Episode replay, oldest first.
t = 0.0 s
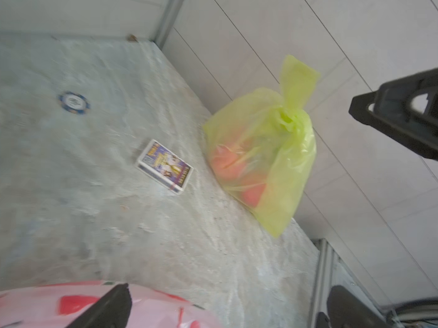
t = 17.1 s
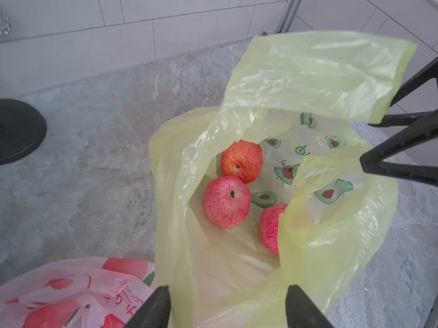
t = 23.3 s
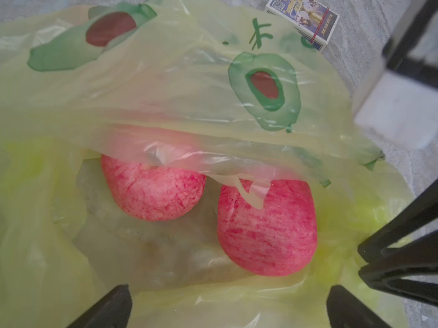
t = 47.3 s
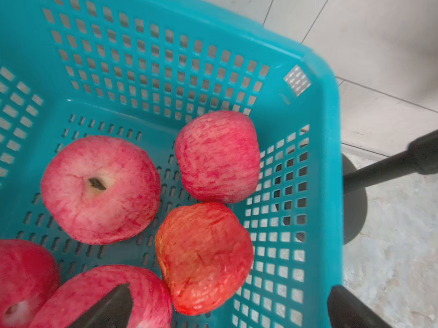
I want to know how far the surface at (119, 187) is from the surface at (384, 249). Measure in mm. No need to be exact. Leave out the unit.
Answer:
281
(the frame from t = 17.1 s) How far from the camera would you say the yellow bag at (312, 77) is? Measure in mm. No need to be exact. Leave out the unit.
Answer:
124
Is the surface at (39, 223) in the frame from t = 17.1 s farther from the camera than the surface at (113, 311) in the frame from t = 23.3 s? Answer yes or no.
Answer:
Yes.
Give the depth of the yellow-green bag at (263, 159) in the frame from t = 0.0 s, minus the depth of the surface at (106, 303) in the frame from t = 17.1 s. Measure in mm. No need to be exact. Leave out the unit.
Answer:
170
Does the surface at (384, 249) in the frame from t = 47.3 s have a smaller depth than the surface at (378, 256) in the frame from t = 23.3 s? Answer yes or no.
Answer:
No.
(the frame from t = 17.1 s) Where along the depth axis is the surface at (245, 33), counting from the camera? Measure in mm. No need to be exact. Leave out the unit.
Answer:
623
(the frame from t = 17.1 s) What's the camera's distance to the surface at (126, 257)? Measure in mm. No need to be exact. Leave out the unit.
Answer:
287
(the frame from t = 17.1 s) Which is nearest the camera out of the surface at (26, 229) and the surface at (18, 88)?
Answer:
surface at (26, 229)
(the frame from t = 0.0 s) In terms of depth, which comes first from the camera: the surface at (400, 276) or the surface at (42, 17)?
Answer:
surface at (42, 17)
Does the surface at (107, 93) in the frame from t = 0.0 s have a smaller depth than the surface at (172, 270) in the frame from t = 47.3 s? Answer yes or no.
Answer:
No.
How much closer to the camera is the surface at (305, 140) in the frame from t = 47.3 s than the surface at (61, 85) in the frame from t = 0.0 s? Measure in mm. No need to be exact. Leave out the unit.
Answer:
193
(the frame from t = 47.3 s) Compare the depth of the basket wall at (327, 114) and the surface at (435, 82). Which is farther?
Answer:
surface at (435, 82)
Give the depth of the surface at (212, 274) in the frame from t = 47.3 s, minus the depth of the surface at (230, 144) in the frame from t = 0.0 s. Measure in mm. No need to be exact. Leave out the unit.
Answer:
-306
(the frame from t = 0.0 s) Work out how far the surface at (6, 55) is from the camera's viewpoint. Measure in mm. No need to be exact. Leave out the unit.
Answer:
321
